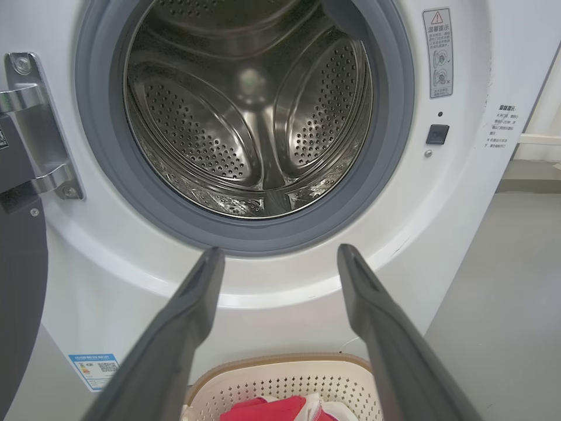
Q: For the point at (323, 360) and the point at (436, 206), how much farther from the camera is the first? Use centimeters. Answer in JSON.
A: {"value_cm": 8.9}
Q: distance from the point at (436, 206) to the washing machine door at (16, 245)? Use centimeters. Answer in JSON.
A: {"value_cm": 44.1}
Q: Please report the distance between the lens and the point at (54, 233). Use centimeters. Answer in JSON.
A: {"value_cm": 32.2}
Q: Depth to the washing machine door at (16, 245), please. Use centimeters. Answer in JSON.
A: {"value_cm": 24.1}
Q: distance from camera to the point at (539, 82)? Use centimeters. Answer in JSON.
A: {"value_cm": 26.4}
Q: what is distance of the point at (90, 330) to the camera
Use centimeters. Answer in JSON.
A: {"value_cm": 39.2}
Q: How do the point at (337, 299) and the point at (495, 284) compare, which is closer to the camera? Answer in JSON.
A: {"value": "point at (337, 299)"}
